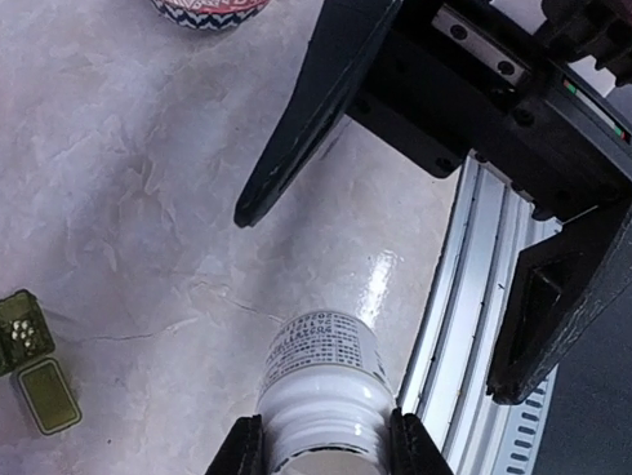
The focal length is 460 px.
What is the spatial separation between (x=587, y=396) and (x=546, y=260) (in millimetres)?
267

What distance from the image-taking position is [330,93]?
0.113 m

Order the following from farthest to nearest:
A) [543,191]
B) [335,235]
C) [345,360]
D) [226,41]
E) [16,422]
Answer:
[226,41] → [335,235] → [16,422] → [543,191] → [345,360]

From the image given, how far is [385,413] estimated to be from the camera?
0.091 metres

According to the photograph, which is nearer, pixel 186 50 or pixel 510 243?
pixel 186 50

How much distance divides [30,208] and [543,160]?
11.59 inches

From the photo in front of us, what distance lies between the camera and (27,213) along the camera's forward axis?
261 millimetres

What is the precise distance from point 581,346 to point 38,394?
0.403 meters

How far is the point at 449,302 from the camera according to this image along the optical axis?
32.4 centimetres

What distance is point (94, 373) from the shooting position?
9.71 inches

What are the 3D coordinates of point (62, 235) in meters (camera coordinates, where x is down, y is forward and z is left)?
(0.001, 0.264, 0.164)

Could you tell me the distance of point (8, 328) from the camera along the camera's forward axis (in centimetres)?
22.3

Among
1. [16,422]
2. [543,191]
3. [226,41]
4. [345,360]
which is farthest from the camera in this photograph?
[226,41]

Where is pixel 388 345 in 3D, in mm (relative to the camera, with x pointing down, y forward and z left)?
(73, 301, -49)

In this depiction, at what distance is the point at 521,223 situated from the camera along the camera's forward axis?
357mm

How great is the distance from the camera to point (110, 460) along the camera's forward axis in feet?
0.766

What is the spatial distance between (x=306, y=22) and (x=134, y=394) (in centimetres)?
32.2

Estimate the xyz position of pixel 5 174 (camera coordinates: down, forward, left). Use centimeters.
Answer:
(-4.0, 26.3, 21.5)

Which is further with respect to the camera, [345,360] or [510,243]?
[510,243]

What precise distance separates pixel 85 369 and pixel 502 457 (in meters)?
0.293

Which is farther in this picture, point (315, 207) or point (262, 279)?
point (315, 207)

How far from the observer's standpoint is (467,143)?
16.0 centimetres

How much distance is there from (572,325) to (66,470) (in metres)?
0.274
